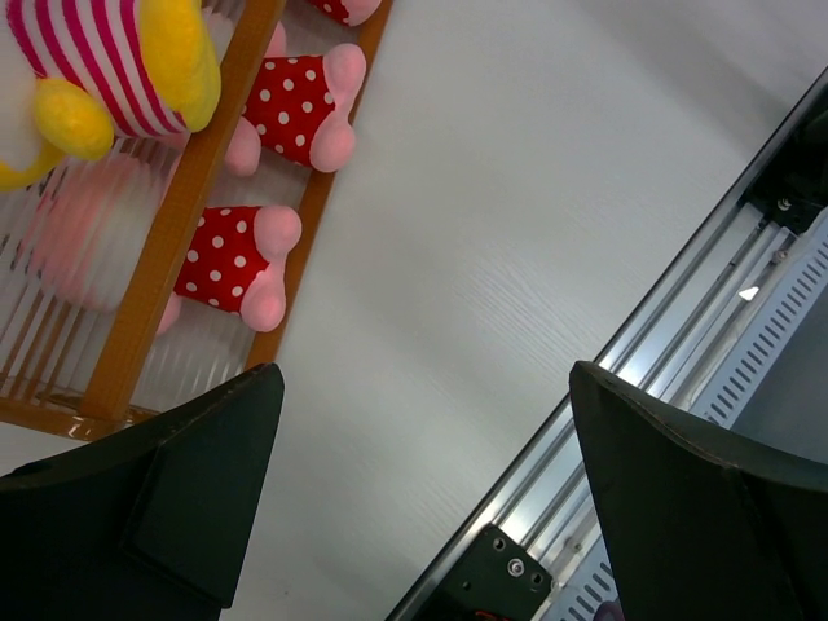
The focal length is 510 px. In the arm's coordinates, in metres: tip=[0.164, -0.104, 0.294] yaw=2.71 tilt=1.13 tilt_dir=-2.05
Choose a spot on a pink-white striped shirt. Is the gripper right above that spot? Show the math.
Pink-white striped shirt: at (82, 42)
Going straight down, the gripper lands at: (393, 419)
Error right in the picture ≈ -0.151 m
Error up in the picture ≈ 0.155 m
Picture right, in the arm's axes = (cos(yaw), sin(yaw)) = (cos(2.71), sin(2.71)) = (-0.908, 0.418)
Picture up, in the arm's axes = (-sin(yaw), cos(yaw)) = (-0.418, -0.908)
Move = error right * picture right + error up * picture up = -0.151 * (-0.908, 0.418) + 0.155 * (-0.418, -0.908) = (0.072, -0.204) m
Goal = tip + move = (0.164, -0.104) + (0.072, -0.204) = (0.236, -0.308) m
Length of the move = sqrt(0.072^2 + (-0.204)^2) = 0.216 m
Lined up (within 0.02 m)? 0.216 >= 0.02, so no
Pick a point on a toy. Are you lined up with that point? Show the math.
Toy: at (96, 71)
Going straight down, the gripper lands at: (393, 419)
Error right in the picture ≈ -0.147 m
Error up in the picture ≈ 0.146 m
Picture right, in the arm's axes = (cos(yaw), sin(yaw)) = (cos(2.71), sin(2.71)) = (-0.908, 0.418)
Picture up, in the arm's axes = (-sin(yaw), cos(yaw)) = (-0.418, -0.908)
Move = error right * picture right + error up * picture up = -0.147 * (-0.908, 0.418) + 0.146 * (-0.418, -0.908) = (0.072, -0.194) m
Goal = tip + move = (0.164, -0.104) + (0.072, -0.194) = (0.236, -0.298) m
Length of the move = sqrt(0.072^2 + (-0.194)^2) = 0.207 m
Lined up (within 0.02 m)? 0.207 >= 0.02, so no
